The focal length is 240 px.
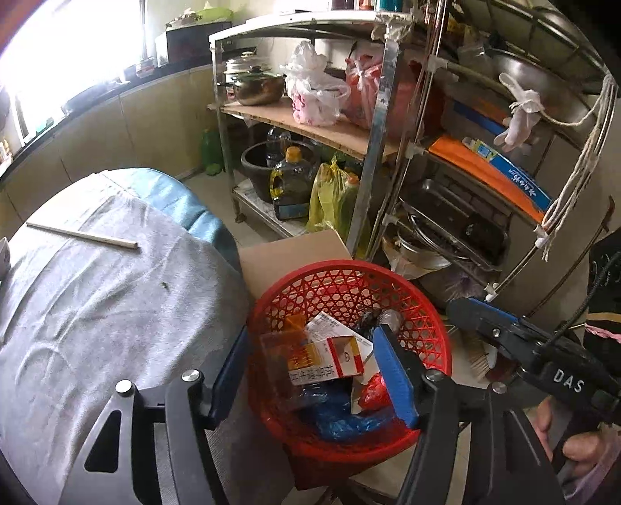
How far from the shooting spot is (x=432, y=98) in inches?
17.71

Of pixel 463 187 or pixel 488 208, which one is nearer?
pixel 488 208

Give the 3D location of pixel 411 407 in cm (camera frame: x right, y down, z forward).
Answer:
(3.3, 5.0, 6.1)

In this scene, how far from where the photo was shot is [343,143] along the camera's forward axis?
0.471 meters

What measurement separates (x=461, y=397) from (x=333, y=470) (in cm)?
30.4

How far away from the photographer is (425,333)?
272 mm

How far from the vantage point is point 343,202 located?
0.633 m

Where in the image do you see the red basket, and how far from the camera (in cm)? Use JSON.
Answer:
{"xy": [408, 311], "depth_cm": 29.8}

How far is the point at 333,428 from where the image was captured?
0.200m

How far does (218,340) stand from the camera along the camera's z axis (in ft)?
0.572

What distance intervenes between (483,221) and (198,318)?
25.97 inches

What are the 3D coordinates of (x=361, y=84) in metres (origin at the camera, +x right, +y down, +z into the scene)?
(0.112, -0.373, 0.428)

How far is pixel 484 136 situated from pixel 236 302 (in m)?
0.615

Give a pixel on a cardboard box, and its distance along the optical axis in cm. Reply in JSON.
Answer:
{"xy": [287, 253], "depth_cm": 46.7}

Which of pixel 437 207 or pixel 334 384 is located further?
pixel 437 207

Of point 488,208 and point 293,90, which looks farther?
point 488,208

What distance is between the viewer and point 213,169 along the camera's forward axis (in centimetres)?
142.0

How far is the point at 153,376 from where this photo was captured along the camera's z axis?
0.483 ft

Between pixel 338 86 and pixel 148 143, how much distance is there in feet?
3.851
